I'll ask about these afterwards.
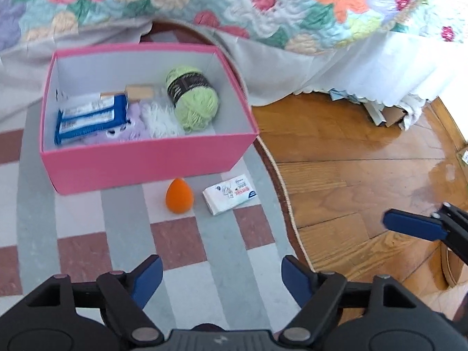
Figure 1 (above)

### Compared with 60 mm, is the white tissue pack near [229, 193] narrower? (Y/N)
Y

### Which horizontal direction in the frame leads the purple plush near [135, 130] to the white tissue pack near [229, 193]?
right

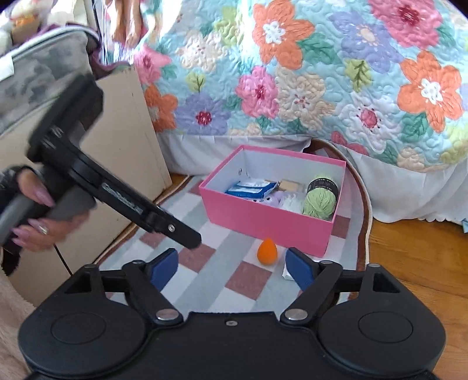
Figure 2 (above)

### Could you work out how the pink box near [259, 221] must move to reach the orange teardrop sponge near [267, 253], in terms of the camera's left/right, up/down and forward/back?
right by 12 mm, down by 59 mm, back by 27 mm

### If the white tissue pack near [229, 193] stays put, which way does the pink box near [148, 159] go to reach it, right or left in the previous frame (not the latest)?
right

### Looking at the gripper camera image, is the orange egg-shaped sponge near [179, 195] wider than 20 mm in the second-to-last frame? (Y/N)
Y

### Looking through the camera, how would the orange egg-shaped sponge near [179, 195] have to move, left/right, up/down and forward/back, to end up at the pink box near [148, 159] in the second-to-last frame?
left by 37 mm, up by 47 mm, back by 29 mm

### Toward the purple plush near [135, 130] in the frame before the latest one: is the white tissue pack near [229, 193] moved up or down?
up

